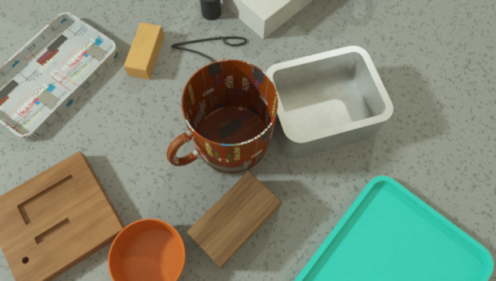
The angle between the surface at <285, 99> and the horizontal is 0 degrees.
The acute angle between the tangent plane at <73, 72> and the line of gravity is 90 degrees.
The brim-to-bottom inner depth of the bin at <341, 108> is 4 cm.
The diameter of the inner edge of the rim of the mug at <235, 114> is 9 cm.
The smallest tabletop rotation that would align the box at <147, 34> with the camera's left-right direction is 79 degrees.
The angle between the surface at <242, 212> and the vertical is 90 degrees.
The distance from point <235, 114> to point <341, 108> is 13 cm.
